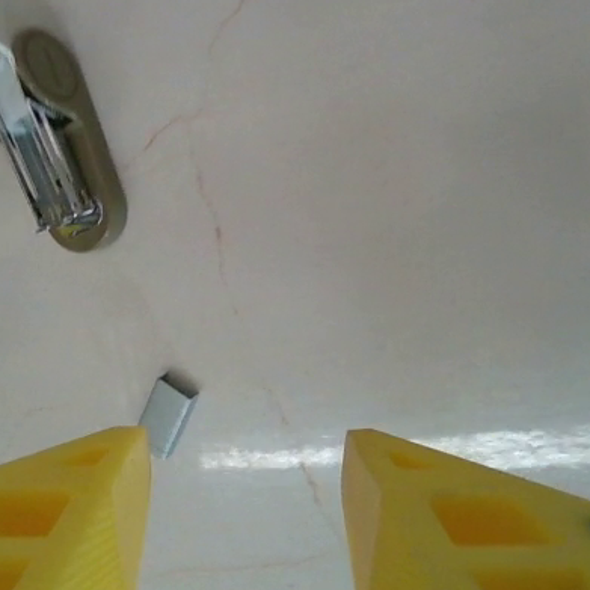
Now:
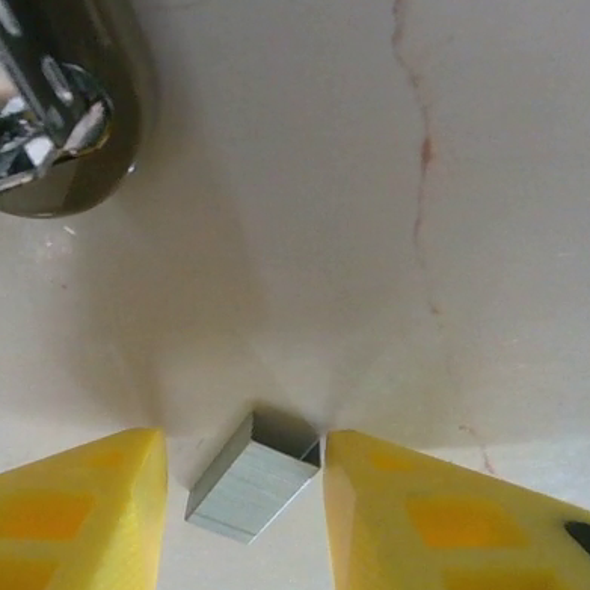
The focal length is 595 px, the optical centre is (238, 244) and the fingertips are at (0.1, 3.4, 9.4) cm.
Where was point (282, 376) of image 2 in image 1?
[179, 349]
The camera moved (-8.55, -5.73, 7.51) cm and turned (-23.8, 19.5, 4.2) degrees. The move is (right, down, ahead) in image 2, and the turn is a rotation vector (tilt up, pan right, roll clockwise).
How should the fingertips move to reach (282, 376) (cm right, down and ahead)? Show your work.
In image 1: (179, 349)
Lens distortion: small
With the camera's turn undone = (179, 349) rotated by (23.8, -19.5, -4.2) degrees = (-47, 106)
Shift in x = -47 − 282 = -329 px
Pixels from centre = -47 − 238 = -285 px
Depth = (focal length × move right − pixels from centre × move ahead) / shift = (595 × (-8.55) − (-285) × 7.51) / (-329) = (-5087.25 − (-2140.35)) / (-329) = -2946.9 / (-329) = 9.0 cm
Right of the camera = (x − centre x) × depth / focal length = (282 − 238) × 9.0 / 595 = 0.7 cm
Down from the camera = (y − centre y) × depth / focal length = (376 − 244) × 9.0 / 595 = 2.0 cm
From the fingertips = (right, down, depth) − fingertips = (0.7, 2.0, 9.0) − (0.1, 3.4, 9.4) = (0.6, -1.4, -0.4) cm
If I closed now, would that point be between the fingertips? maybe
